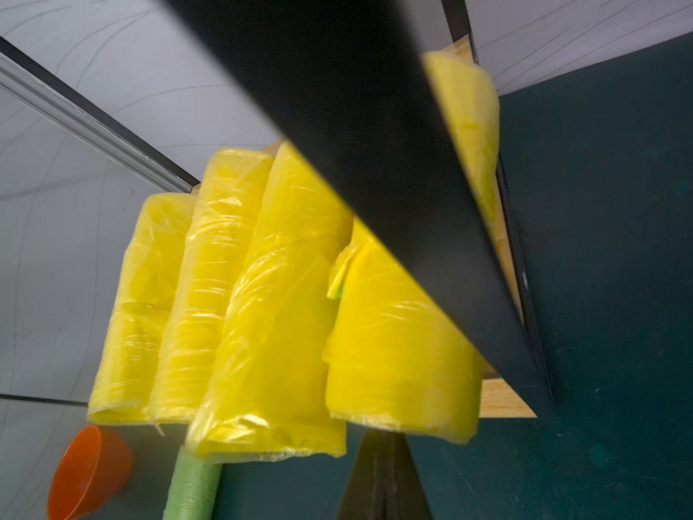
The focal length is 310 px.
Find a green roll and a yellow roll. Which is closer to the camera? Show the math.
Green roll: pixel (187, 509), depth: about 33.5 cm
Yellow roll: pixel (227, 204), depth: about 16.5 cm
Depths: 16.5 < 33.5
Answer: yellow roll
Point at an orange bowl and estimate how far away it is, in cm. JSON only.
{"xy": [85, 455], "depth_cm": 47.2}
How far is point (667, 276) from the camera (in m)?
0.249
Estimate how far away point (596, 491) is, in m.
0.219
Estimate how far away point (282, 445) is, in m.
0.111
